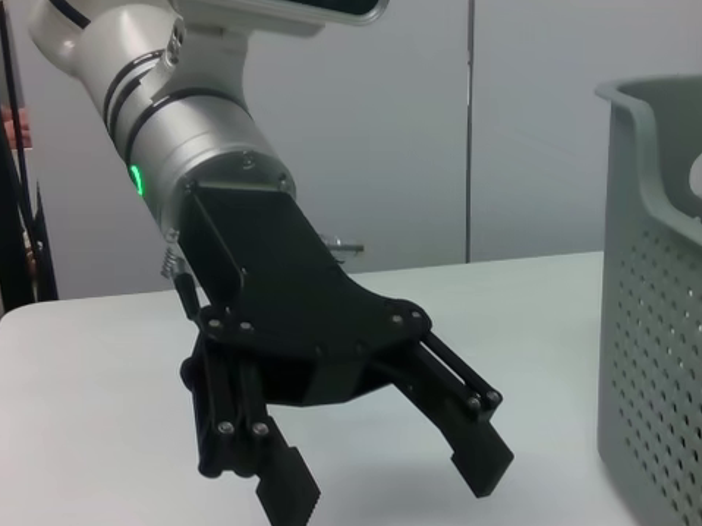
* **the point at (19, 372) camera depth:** 59.5 centimetres
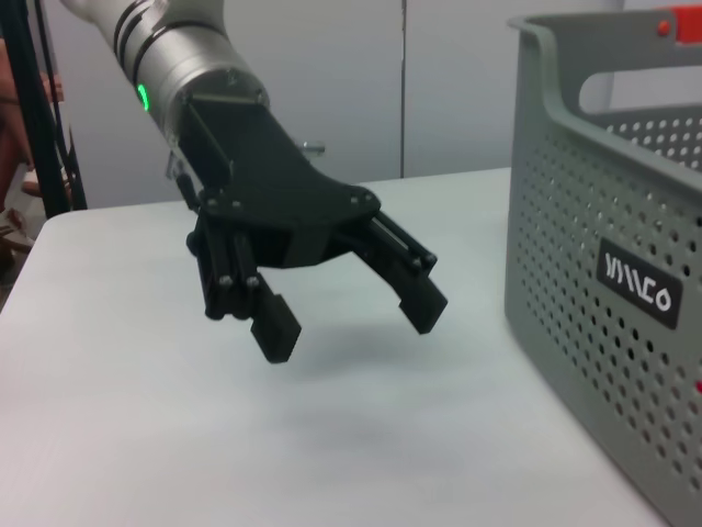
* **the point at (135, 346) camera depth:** 44.9 centimetres
